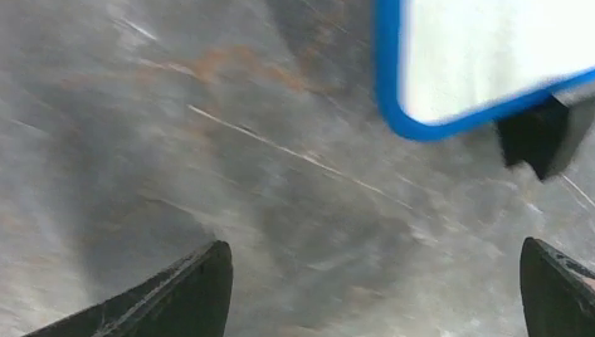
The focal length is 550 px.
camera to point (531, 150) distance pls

Around 168 mm

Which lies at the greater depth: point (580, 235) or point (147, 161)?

Point (580, 235)

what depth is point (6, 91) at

Around 151 mm

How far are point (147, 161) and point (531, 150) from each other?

Around 117 mm

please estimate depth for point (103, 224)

Around 156 mm

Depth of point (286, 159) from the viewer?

Around 166 mm

